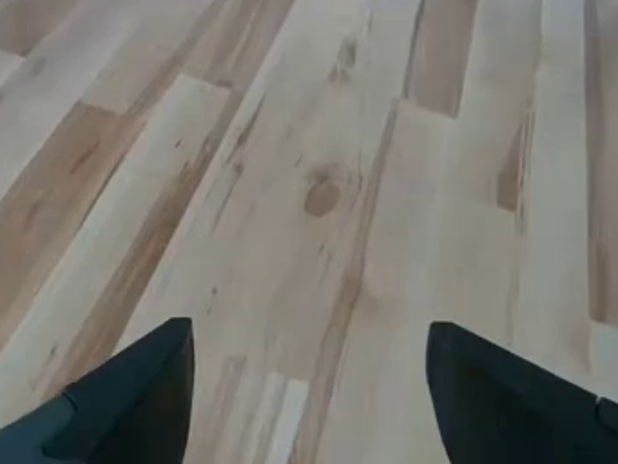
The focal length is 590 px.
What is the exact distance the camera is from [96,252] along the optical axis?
280mm

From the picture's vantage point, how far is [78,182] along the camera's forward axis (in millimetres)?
302

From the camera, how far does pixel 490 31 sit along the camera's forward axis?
1.506 ft

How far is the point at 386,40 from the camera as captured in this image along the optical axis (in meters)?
0.426

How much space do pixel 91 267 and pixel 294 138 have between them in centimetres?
14.2

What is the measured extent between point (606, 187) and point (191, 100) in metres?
0.265

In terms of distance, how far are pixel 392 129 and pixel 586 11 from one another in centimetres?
25.0

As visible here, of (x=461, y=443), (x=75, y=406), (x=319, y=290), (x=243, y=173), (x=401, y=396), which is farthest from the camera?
(x=243, y=173)

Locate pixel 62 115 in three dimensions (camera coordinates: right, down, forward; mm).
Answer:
(-140, -66, 326)

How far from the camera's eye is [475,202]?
35.1 centimetres

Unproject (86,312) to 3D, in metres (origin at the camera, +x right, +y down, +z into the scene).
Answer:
(-0.102, 0.037, 0.261)

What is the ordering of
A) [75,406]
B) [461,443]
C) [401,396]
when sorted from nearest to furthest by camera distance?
[75,406] < [461,443] < [401,396]

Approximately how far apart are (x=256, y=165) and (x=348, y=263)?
0.078m

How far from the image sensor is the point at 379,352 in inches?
11.07

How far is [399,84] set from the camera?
1.313 ft

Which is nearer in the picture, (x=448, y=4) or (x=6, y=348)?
(x=6, y=348)

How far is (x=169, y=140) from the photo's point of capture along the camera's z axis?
0.331m

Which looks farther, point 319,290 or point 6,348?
point 319,290

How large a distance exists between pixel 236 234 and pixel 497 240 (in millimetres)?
147

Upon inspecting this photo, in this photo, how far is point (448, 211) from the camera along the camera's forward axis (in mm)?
343

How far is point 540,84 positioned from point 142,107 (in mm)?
280

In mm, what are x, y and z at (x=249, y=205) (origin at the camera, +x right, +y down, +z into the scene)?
(-33, -14, 316)

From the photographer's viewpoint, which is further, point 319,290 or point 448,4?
point 448,4
